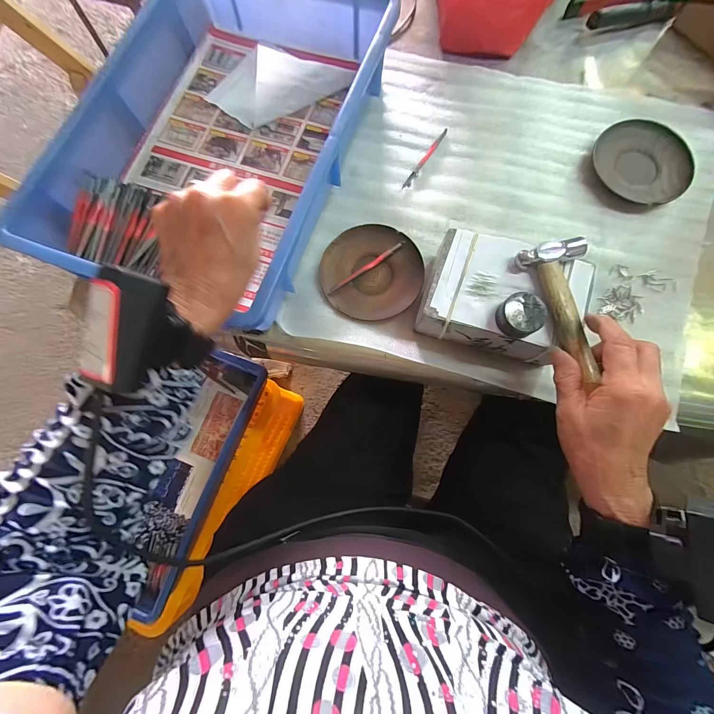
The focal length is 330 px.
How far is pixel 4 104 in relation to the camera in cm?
111.3

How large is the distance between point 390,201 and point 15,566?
444mm

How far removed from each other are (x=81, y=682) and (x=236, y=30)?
2.317ft

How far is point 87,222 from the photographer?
1.211 ft

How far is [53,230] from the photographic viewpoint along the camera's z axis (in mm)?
358

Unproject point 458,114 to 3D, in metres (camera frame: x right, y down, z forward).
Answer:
(0.134, -0.320, 0.431)

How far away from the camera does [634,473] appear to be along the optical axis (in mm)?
239

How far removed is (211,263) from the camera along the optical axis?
0.738 ft

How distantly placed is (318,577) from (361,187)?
41.4 centimetres

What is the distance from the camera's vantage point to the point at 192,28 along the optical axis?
43.6 centimetres

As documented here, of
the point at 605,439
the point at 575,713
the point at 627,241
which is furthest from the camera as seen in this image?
the point at 627,241

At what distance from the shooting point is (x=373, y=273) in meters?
0.376

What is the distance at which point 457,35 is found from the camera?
0.445 m

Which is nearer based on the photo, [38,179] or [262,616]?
[262,616]

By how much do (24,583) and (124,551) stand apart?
6.2 centimetres

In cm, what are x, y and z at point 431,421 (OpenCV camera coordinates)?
(20.2, 17.6, 89.1)

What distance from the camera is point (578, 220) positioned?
1.271 ft

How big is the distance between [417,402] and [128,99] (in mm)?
519

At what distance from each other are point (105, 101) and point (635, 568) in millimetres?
662

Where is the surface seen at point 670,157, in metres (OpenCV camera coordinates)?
(0.380, -0.242, 0.398)

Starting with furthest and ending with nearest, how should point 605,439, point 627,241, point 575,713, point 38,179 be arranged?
point 627,241, point 38,179, point 605,439, point 575,713

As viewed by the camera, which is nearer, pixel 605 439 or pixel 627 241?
pixel 605 439

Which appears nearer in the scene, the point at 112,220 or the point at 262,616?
the point at 262,616
